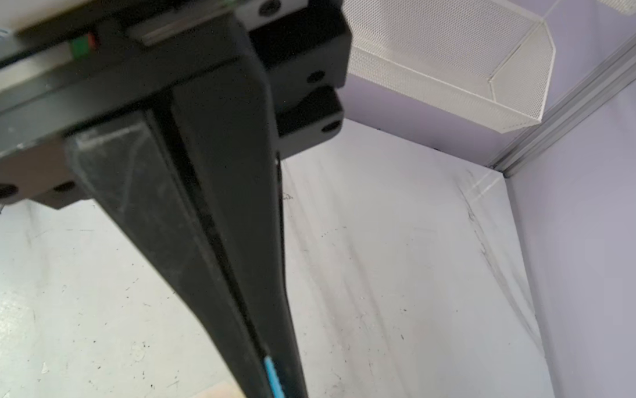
How far does pixel (467,255) lie from the point of view of this shot? Roughly is fine. Don't use digits.
twenty-four inches
Let me know the depth of pixel (635,307). Roughly is fine. Don't use digits.
twenty inches
Give an estimate of the distance between pixel (182,235) and pixel (635,307). Roughly is fine. Don't use digits.
twenty-four inches
